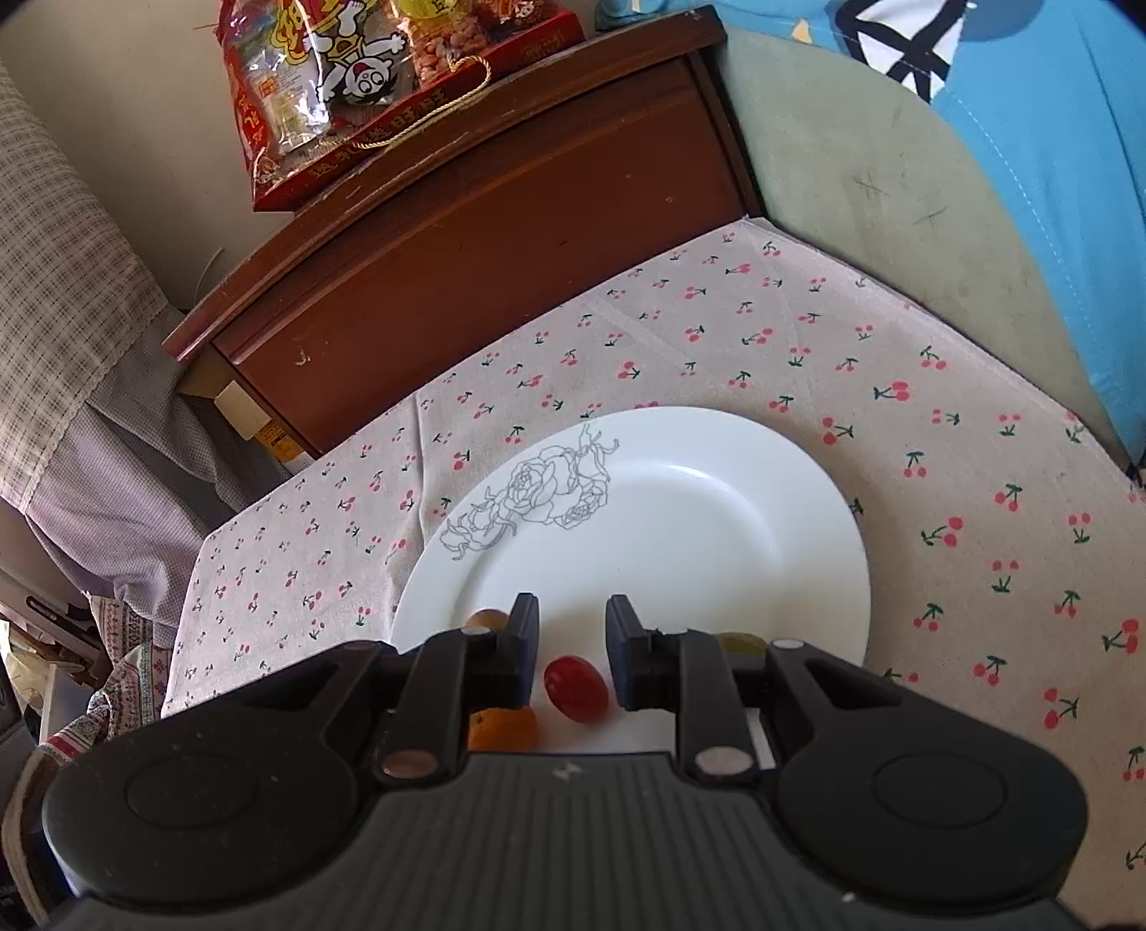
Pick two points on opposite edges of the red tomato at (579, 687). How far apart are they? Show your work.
Physical size: about 1.9 cm
Edges: (555, 706), (599, 673)
Size in the image = sqrt((599 - 555)^2 + (706 - 673)^2) = 55 px
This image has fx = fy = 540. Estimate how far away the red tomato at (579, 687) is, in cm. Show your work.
Distance from the camera = focal length * physical size / size in the image = 540 * 1.9 / 55 = 18.7 cm
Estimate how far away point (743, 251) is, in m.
0.33
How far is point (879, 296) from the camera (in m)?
0.24
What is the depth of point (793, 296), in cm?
27.9
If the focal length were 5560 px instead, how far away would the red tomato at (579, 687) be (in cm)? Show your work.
Distance from the camera = focal length * physical size / size in the image = 5560 * 1.9 / 55 = 192.1 cm
